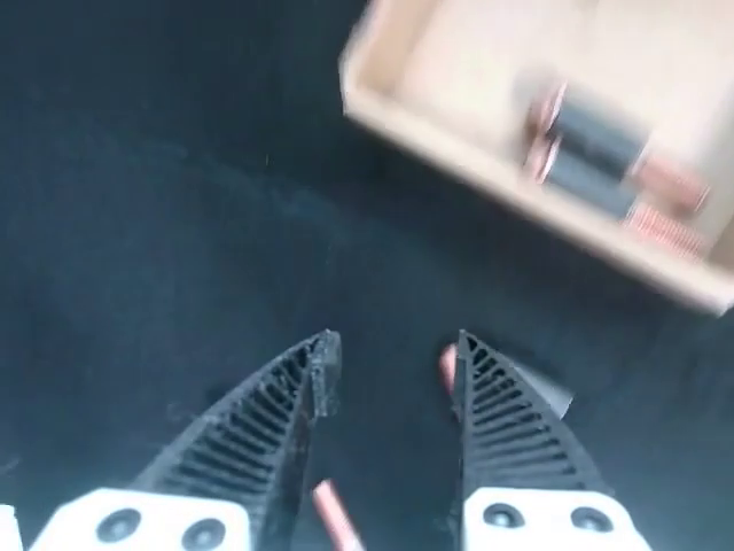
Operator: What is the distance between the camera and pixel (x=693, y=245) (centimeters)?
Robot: 20.6 cm
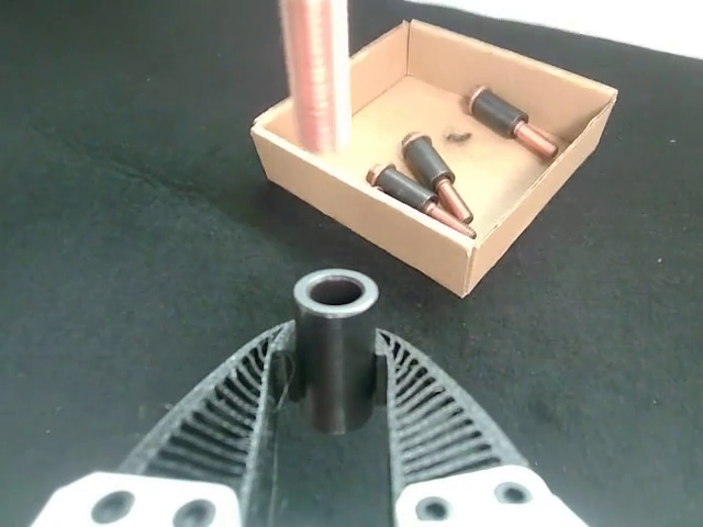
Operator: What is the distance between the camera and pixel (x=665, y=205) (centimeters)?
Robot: 29.2 cm
